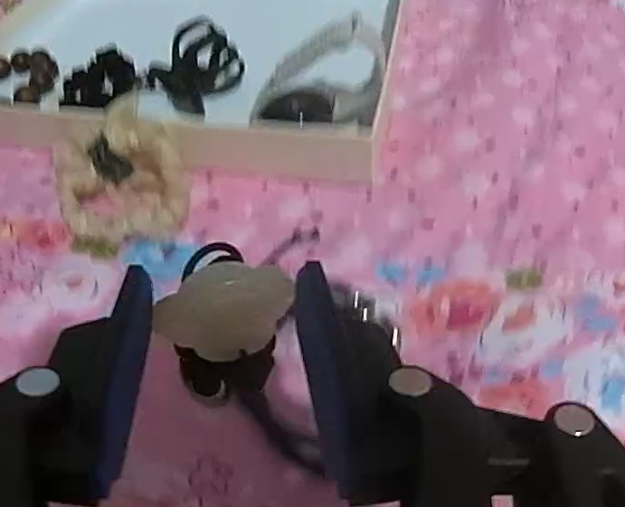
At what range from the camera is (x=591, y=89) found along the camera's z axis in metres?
0.296

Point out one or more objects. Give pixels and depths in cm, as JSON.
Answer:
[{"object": "pale carved pendant", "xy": [223, 314], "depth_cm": 13.0}]

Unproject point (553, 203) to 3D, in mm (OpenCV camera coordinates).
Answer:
(115, -18, 247)

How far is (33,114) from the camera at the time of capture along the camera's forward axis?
0.287 metres

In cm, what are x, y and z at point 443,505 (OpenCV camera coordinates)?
(1.6, 3.0, 6.0)

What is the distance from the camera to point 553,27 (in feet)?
1.105

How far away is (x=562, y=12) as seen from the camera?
13.76 inches

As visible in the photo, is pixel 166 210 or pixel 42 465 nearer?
pixel 42 465

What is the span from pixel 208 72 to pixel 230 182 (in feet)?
0.258

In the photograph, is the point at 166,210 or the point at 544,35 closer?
the point at 166,210

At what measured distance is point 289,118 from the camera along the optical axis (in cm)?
29.0

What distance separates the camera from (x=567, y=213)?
24.1cm

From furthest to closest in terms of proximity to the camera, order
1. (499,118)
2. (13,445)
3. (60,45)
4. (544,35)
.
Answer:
(60,45) > (544,35) > (499,118) > (13,445)

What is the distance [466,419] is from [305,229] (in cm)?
18.4

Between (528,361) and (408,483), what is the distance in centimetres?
14.3

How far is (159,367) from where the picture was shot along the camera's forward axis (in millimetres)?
207

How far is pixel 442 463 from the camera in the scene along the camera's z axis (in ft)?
0.217
